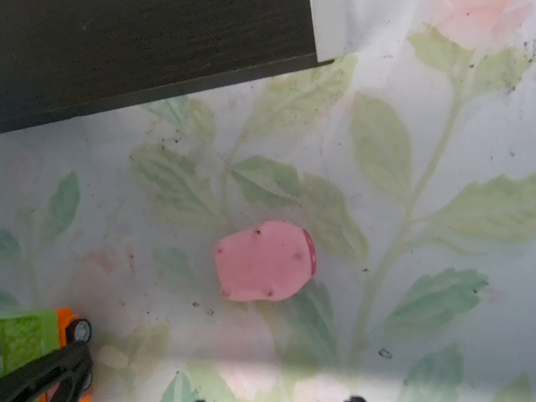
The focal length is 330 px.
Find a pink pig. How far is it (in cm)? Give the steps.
Location: (266, 258)
Opposite edges: (218, 273), (315, 251)
Size in the image = sqrt((315 - 218)^2 + (273 - 251)^2) = 99 px
Physical size ≈ 4.2 cm
Depth = focal length * physical size / size in the image = 330 * 4.2 / 99 = 14.0 cm
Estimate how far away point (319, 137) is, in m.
0.161
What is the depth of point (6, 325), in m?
0.150
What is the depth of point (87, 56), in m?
0.174
